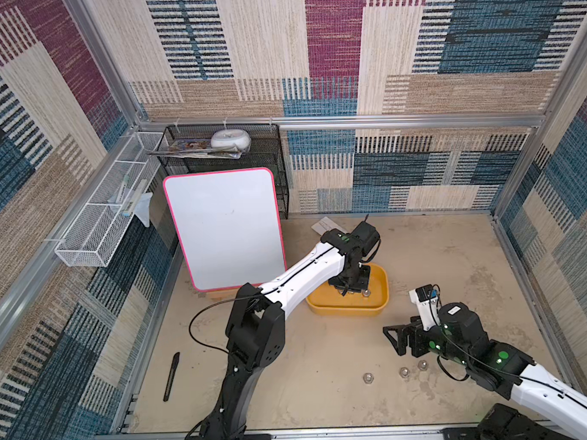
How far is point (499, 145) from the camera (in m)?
1.055
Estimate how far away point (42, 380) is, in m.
0.642
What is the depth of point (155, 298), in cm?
105.0
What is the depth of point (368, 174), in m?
1.135
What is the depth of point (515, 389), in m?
0.528
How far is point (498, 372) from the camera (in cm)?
54.9
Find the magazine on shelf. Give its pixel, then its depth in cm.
(191, 147), 93.4 cm
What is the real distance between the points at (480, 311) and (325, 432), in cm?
55.8
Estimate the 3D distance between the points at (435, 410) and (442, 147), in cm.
77.8
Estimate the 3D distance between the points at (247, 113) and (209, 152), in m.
0.209
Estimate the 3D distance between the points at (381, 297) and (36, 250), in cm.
82.8
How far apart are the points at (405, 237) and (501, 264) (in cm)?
33.1
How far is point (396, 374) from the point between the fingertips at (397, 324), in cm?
16.1
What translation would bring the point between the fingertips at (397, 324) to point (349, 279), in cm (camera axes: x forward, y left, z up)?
-2.2, 11.8, 11.4
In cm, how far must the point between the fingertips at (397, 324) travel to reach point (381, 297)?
21.1
